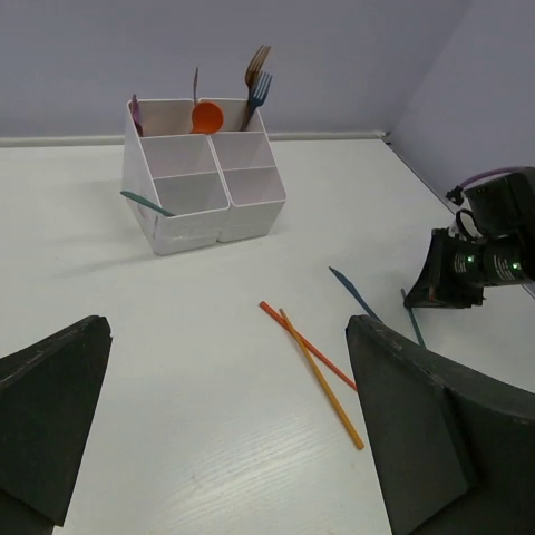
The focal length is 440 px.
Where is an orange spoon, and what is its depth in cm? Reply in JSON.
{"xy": [208, 117], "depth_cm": 55.5}
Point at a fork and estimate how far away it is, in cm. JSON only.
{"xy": [258, 95], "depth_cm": 61.4}
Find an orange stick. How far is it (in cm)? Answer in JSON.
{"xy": [268, 309], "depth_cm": 55.7}
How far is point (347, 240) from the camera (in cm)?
70.1
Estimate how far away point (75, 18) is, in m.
0.556
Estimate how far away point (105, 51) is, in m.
0.608
